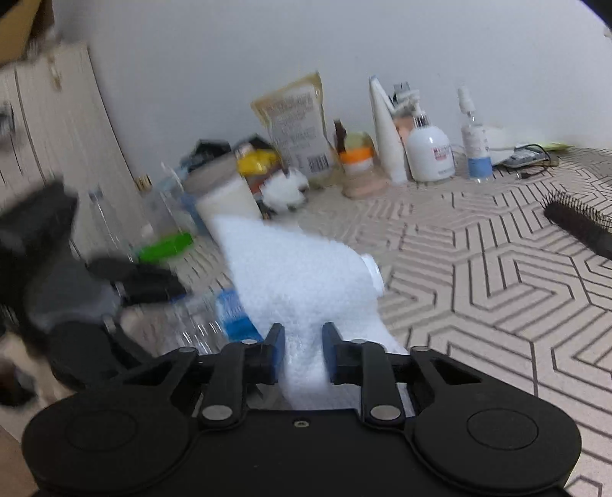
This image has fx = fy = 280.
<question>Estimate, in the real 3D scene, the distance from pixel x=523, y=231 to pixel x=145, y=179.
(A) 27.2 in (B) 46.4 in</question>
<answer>(A)</answer>
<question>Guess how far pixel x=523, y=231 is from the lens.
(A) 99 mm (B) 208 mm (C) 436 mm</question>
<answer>(B)</answer>
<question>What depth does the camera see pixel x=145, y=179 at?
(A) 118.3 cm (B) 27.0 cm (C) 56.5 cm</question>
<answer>(C)</answer>
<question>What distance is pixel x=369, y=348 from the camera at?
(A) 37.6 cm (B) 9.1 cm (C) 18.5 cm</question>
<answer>(B)</answer>
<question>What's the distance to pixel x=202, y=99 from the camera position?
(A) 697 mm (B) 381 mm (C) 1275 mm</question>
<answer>(A)</answer>
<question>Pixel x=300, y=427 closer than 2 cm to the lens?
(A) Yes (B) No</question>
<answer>(B)</answer>
